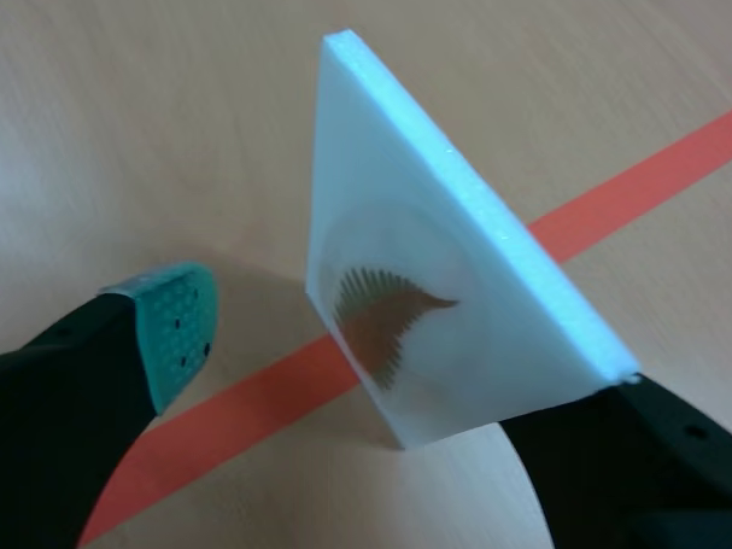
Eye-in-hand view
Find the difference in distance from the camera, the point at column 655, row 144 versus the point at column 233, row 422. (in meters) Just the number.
0.064
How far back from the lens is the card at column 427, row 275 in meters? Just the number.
0.086
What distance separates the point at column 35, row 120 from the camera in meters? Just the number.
0.186
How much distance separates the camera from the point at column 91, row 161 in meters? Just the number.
0.183
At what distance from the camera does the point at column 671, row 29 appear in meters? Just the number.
0.250
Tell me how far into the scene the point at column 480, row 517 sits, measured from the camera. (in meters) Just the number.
0.156
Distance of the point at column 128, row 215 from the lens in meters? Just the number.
0.177
